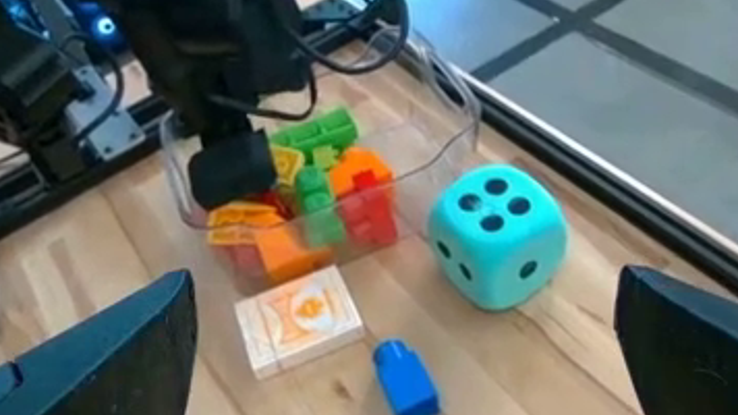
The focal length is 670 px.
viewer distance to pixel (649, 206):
56.5 cm
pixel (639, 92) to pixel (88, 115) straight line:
164.5 cm
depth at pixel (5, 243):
68.4 cm
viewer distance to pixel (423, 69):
74.3 cm
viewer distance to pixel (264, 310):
55.2 cm
